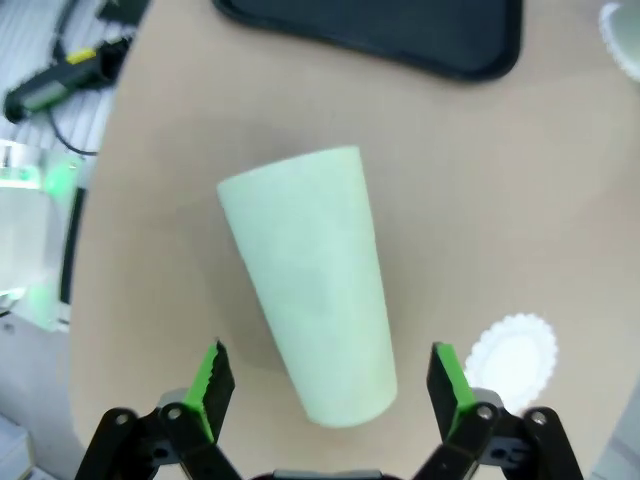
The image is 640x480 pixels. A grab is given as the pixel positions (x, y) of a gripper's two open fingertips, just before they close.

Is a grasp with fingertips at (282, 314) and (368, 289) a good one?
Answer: No

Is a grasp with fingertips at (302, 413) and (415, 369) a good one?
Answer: No

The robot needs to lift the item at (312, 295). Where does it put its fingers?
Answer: [[251, 320], [399, 282]]

